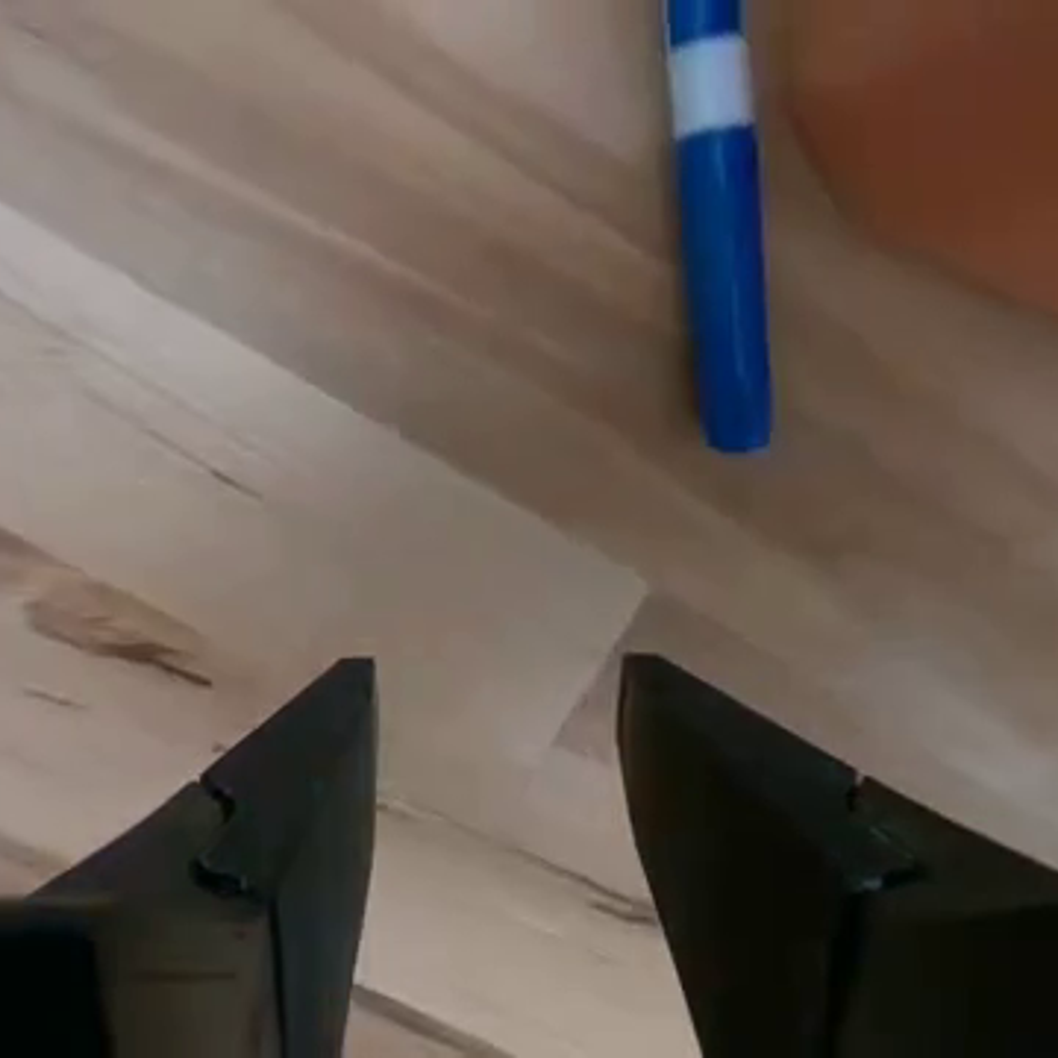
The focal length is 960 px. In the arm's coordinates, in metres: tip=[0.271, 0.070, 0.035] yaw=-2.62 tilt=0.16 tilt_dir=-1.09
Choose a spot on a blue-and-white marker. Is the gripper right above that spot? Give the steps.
Blue-and-white marker: pixel (718, 242)
Where the gripper would land: (479, 580)
Offset right in the picture ≈ 0.034 m
Offset up in the picture ≈ 0.054 m
Picture right, in the arm's axes = (cos(yaw), sin(yaw)) = (cos(-2.62), sin(-2.62)) = (-0.867, -0.498)
Picture up, in the arm's axes = (-sin(yaw), cos(yaw)) = (0.498, -0.867)
Move = offset right × picture right + offset up × picture up = 0.034 × (-0.867, -0.498) + 0.054 × (0.498, -0.867) = (-0.003, -0.064) m
New position = tip + move = (0.271, 0.070) + (-0.003, -0.064) = (0.268, 0.006) m
Distance to move = √((-0.003)² + (-0.064)²) = 0.064 m
Lined up (within 0.02 m)? 0.064 ≥ 0.02, so no
